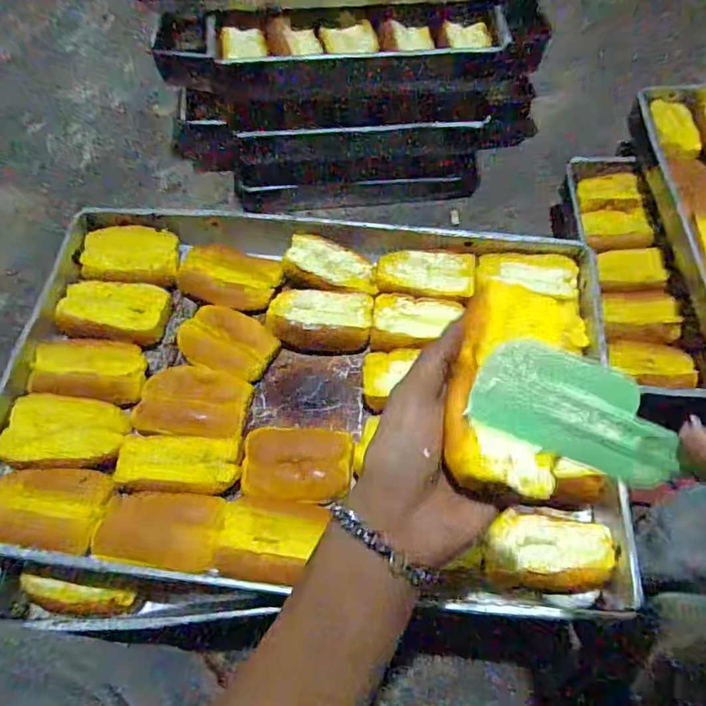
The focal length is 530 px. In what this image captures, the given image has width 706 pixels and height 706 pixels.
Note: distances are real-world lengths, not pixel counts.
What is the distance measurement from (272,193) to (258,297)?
406 mm

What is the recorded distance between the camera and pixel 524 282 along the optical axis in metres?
0.630

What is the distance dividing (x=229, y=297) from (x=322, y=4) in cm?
45.9

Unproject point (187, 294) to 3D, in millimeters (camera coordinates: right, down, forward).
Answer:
(-209, -74, 667)

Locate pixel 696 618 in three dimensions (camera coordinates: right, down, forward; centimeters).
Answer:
(24.6, 19.1, 38.0)

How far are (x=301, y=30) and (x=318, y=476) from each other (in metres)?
0.633

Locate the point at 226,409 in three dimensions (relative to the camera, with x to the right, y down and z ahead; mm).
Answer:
(-141, 63, 589)

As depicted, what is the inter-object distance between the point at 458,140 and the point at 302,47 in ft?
0.972

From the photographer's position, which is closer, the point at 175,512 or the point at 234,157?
the point at 175,512

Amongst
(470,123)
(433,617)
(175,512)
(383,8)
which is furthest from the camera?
(470,123)

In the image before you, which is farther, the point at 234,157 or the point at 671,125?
the point at 234,157

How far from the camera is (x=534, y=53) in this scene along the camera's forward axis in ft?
2.791

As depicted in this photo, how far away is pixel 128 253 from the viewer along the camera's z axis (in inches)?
25.71

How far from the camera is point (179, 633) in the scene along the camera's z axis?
53.6 cm

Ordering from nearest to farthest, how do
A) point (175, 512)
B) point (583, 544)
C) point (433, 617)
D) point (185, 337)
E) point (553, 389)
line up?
point (553, 389), point (433, 617), point (583, 544), point (175, 512), point (185, 337)

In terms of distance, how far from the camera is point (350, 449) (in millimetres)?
596

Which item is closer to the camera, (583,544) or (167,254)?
(583,544)

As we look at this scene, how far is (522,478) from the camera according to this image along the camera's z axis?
0.811ft

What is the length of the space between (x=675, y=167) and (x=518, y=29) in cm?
31.3

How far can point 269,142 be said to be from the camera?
3.046 ft

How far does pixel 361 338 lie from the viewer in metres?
0.601

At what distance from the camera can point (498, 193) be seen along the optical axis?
966 millimetres

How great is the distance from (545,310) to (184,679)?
0.544m
